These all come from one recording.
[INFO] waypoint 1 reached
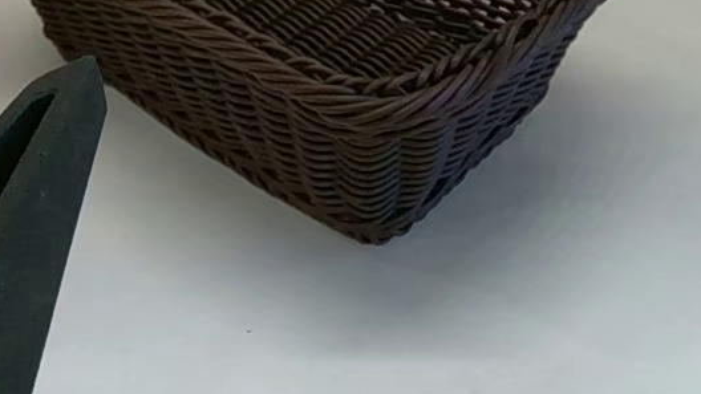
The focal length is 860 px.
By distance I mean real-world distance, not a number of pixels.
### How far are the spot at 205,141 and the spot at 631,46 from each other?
23.3 centimetres.

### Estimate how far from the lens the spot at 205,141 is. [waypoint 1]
39.4 centimetres.

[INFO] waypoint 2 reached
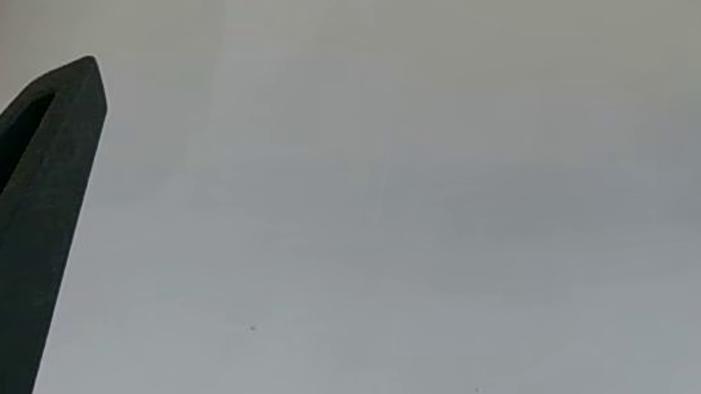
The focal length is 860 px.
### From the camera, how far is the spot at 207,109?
43.0 centimetres.

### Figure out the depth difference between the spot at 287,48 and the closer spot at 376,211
8.8 centimetres.

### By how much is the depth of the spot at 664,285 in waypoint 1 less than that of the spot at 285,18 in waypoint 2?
14.6 centimetres.

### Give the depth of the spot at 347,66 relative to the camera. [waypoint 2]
45.2 centimetres.

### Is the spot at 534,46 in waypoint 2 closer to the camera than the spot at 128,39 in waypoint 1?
No.

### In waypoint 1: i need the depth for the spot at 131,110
43.1 centimetres.

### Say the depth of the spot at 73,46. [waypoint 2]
47.5 centimetres.

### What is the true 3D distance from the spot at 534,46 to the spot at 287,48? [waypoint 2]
13.5 centimetres.

